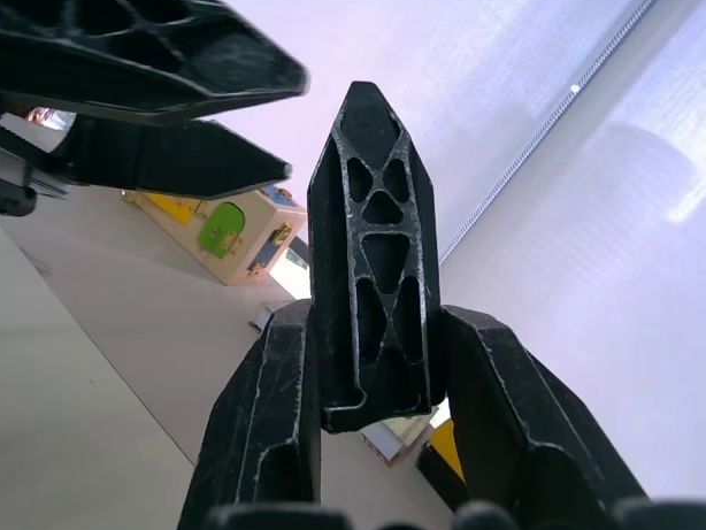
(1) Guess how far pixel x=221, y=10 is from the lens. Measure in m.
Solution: Around 0.076 m.
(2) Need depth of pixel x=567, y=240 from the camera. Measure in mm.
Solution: Around 775 mm.
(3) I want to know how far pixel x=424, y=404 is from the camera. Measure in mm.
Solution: Around 89 mm.
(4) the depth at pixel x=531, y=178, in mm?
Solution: Around 797 mm.
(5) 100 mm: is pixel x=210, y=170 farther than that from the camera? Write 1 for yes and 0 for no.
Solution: 1
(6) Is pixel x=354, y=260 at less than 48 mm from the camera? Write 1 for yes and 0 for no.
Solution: 0
